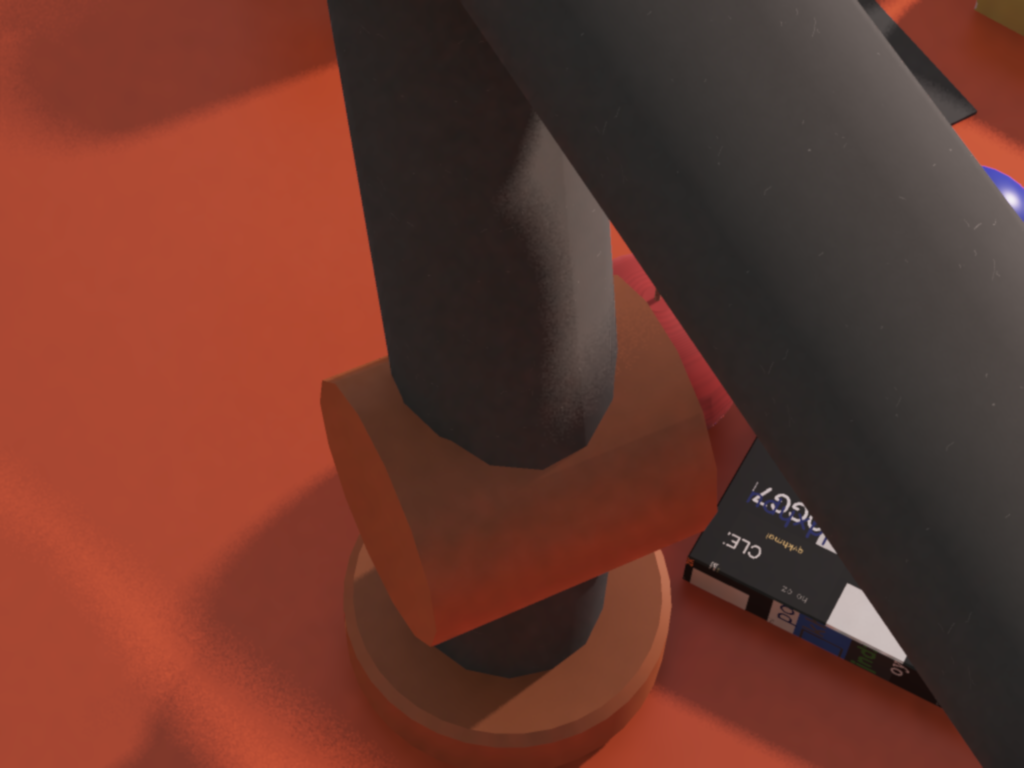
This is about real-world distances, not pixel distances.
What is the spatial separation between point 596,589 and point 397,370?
147mm

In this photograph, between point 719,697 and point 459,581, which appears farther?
point 719,697

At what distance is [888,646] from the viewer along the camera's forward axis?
82.3cm

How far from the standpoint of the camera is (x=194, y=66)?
1.001 metres

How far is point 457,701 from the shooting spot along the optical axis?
790mm

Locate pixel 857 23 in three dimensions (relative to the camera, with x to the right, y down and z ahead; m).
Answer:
(0.078, -0.081, 0.463)

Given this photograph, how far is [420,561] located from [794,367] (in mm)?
254

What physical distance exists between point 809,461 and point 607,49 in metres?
0.102

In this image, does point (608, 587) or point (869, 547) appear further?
point (608, 587)

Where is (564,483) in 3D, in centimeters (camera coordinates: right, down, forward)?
(1.7, 3.3, 68.2)

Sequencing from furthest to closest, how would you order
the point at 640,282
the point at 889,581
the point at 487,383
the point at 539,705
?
the point at 640,282 > the point at 539,705 > the point at 487,383 > the point at 889,581

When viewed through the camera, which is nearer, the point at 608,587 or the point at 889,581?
the point at 889,581

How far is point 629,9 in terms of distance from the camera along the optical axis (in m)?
0.456

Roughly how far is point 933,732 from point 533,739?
16.7 centimetres

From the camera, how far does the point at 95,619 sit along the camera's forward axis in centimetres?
84.3

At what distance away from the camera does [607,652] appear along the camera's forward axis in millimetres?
803

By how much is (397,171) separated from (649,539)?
0.181 meters

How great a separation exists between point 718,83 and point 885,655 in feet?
1.393

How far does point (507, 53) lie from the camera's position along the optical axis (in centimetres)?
49.0

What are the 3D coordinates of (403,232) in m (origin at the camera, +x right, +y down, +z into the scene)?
(-0.032, -0.045, 0.615)

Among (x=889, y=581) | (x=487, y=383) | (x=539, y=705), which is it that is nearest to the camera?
(x=889, y=581)

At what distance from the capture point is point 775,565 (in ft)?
2.759

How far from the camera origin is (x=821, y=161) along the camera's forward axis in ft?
1.445
